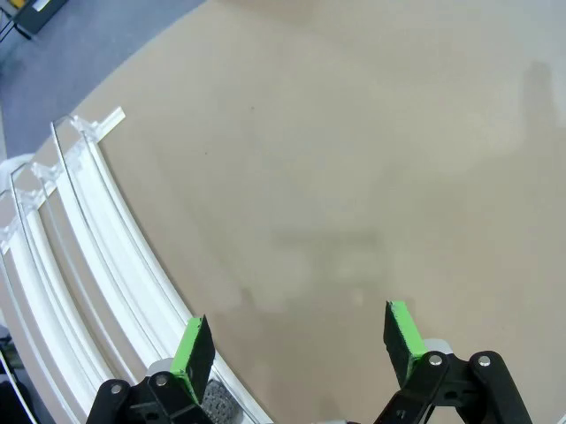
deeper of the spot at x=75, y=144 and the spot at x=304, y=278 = the spot at x=75, y=144
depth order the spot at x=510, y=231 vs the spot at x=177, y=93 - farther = the spot at x=177, y=93
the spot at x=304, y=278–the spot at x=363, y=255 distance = 5 cm
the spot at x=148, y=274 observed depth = 26 cm
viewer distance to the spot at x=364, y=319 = 23 cm
